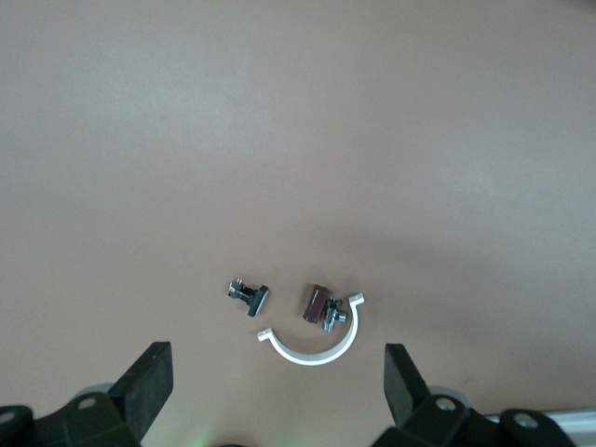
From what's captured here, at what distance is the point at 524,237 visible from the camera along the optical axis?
632mm

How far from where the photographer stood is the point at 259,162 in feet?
1.982

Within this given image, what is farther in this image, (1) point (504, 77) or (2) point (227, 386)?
(2) point (227, 386)

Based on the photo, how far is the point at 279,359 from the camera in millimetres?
664

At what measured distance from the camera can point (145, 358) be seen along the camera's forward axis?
5.23 inches

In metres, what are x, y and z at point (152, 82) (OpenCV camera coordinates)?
(-0.241, -0.235, 0.580)

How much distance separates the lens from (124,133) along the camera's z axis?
593 mm

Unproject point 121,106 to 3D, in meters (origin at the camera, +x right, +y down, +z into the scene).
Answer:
(-0.293, -0.198, 0.586)

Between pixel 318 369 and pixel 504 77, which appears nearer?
pixel 504 77

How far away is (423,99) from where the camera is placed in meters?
0.590

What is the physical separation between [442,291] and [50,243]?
0.696 meters

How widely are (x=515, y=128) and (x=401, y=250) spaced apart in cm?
27.7

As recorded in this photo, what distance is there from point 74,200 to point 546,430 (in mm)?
693

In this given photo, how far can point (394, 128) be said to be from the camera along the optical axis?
1.959 ft

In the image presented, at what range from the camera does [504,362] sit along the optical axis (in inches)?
26.45

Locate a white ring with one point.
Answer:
[312, 352]

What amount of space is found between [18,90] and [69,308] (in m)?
0.375
